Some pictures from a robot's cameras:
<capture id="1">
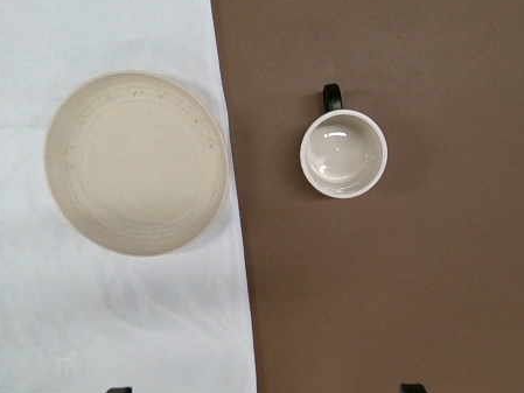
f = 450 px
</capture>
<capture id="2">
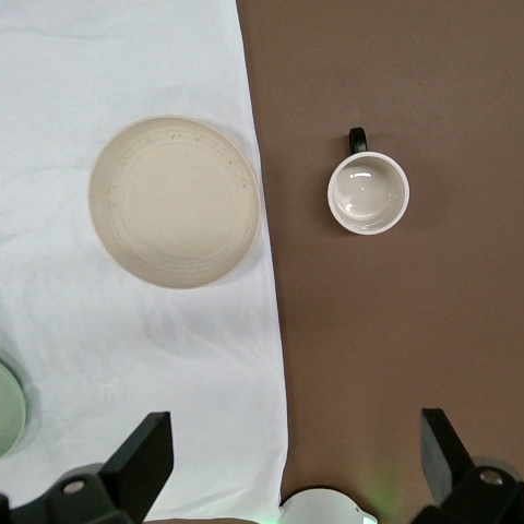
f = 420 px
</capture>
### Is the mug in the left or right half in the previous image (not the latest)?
right

